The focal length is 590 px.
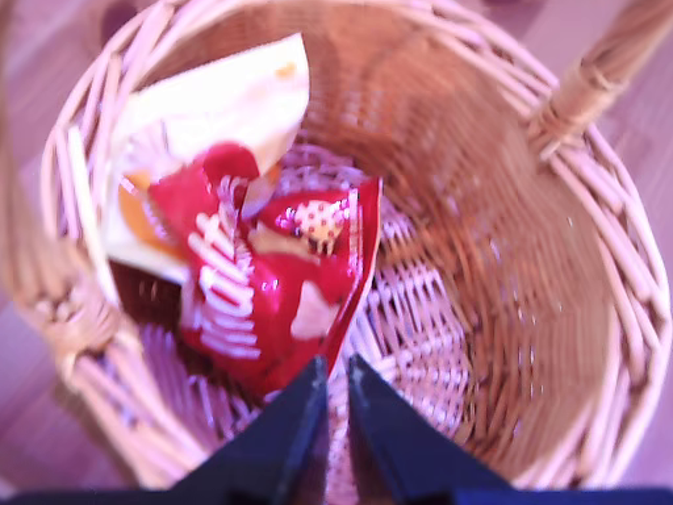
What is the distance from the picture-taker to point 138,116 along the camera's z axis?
0.201m

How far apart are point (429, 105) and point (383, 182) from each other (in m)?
0.061

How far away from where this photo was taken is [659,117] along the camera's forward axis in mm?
338

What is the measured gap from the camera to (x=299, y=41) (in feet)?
0.725

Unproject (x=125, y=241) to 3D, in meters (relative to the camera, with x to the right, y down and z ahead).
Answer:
(-0.068, -0.004, 0.189)

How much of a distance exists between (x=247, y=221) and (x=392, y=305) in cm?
8.9

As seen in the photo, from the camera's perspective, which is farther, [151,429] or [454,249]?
[454,249]

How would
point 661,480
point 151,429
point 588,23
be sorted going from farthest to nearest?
point 588,23 → point 661,480 → point 151,429

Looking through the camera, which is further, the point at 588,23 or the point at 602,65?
the point at 588,23

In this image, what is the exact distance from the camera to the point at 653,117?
338 mm

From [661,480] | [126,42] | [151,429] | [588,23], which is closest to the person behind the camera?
[151,429]

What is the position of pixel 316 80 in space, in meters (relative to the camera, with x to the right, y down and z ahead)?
(-0.009, -0.074, 0.257)

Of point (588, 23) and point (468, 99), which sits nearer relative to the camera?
point (468, 99)

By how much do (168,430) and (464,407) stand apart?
0.154m

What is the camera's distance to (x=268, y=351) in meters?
0.224

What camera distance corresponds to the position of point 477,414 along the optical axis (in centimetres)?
26.5

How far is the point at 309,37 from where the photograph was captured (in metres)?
0.234

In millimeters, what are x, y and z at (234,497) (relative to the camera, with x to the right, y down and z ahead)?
(-10, 25, 61)

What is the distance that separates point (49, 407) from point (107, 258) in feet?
0.433

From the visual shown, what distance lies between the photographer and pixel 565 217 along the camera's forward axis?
0.668 ft

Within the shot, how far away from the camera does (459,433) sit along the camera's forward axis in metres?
0.265

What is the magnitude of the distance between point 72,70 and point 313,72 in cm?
16.4
